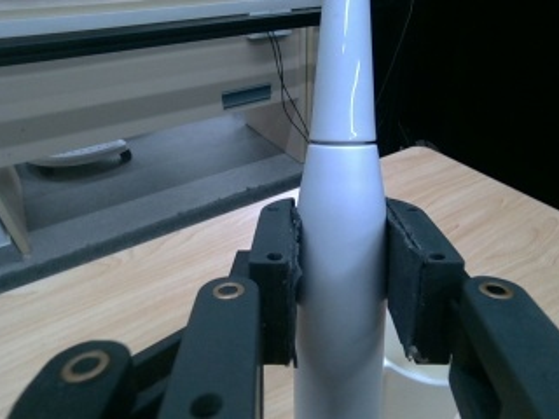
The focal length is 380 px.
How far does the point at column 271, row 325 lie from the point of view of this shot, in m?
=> Approx. 0.08 metres.
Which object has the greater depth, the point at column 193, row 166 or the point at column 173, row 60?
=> The point at column 193, row 166.
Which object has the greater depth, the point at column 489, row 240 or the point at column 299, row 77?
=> The point at column 299, row 77.
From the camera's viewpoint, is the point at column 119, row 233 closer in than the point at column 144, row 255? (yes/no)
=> No.
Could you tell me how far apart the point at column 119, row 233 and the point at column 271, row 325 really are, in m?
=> Approx. 1.50 metres.
